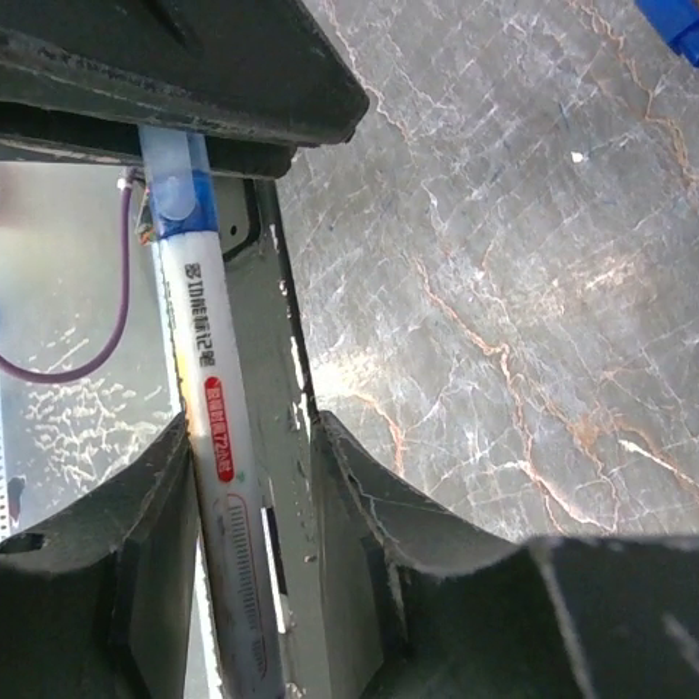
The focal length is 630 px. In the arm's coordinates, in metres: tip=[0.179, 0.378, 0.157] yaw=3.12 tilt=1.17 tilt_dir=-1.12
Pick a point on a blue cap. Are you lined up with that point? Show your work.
Blue cap: at (676, 29)
Going straight down, the gripper lands at: (535, 411)
Gap right in the picture: about 0.059 m
Gap up in the picture: about 0.127 m
Picture right, in the arm's axes = (cos(yaw), sin(yaw)) = (cos(3.12), sin(3.12)) = (-1.000, 0.022)
Picture up, in the arm's axes = (-sin(yaw), cos(yaw)) = (-0.022, -1.000)
Move = gap right * picture right + gap up * picture up = 0.059 * (-1.000, 0.022) + 0.127 * (-0.022, -1.000) = (-0.062, -0.126) m
Target = tip + move = (0.179, 0.378) + (-0.062, -0.126) = (0.117, 0.252) m
Distance to move = sqrt((-0.062)^2 + (-0.126)^2) = 0.140 m
Lined up (within 0.02 m)? 0.140 >= 0.02, so no
